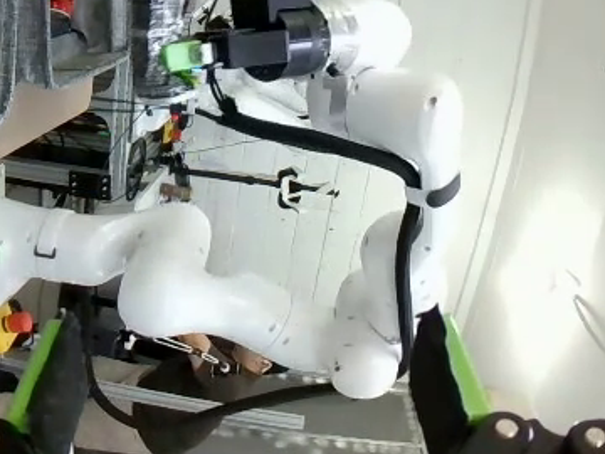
The distance from the camera to the spot at <69, 182> is 195 cm.
Going straight from the spot at <252, 221> to the spot at <526, 298> covers 175 cm.
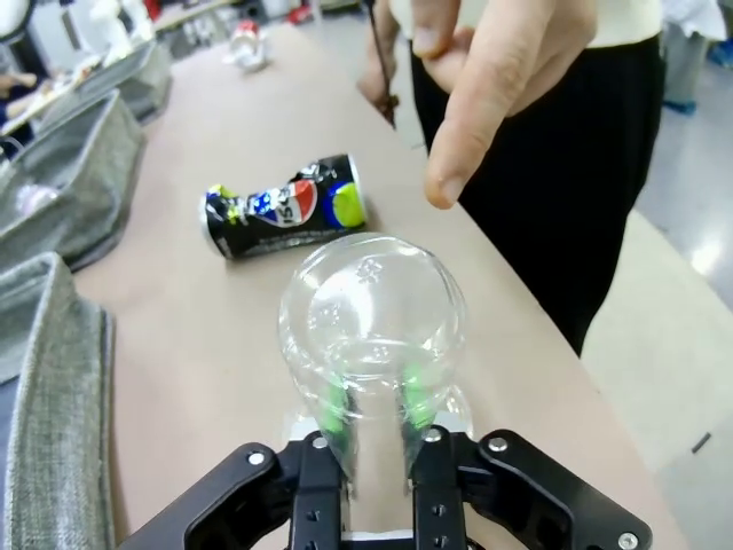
The distance from the camera to the spot at <231, 259> is 30 cm.
Going straight from the spot at <142, 470> to the dark blue-black can at <284, 206> covers 18 cm.
